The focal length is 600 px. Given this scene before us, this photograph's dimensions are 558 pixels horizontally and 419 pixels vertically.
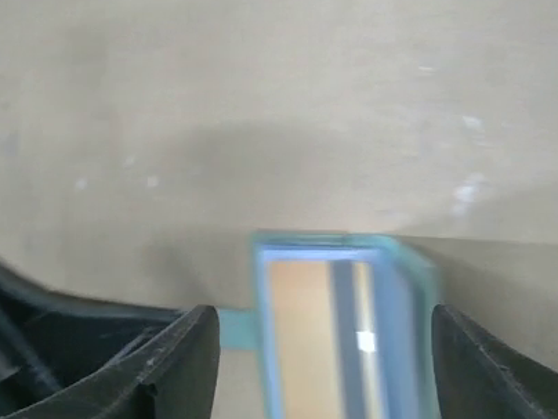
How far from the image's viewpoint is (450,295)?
23.9 cm

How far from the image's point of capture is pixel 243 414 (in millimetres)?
326

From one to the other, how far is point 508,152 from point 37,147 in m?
0.32

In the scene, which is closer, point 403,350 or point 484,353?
point 484,353

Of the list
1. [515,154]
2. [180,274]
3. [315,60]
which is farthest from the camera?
[180,274]

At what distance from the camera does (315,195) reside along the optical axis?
0.911 feet

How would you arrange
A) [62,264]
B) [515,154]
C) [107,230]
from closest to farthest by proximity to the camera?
[515,154], [107,230], [62,264]

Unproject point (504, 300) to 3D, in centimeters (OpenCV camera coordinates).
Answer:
(8.8, 3.5, 22.5)

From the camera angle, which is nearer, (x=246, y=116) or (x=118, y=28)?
(x=246, y=116)

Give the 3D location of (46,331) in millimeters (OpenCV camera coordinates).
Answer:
(-103, 55, 273)

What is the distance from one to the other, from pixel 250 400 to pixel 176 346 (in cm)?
22.4

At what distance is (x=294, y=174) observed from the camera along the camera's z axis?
28.4 cm

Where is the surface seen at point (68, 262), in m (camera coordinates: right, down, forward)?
(-0.142, 0.036, 0.418)

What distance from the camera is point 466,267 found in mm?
234

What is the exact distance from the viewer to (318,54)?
0.27 metres

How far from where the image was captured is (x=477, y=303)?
23.2 centimetres

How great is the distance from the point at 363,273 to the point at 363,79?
8.1 centimetres

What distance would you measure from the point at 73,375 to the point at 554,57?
24.4 cm

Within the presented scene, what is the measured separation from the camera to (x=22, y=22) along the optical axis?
41.7 centimetres

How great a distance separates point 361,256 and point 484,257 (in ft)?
0.17

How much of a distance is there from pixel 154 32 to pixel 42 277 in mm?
205

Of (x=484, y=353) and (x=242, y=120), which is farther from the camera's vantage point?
(x=242, y=120)

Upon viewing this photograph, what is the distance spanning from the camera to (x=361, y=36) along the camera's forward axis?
254mm
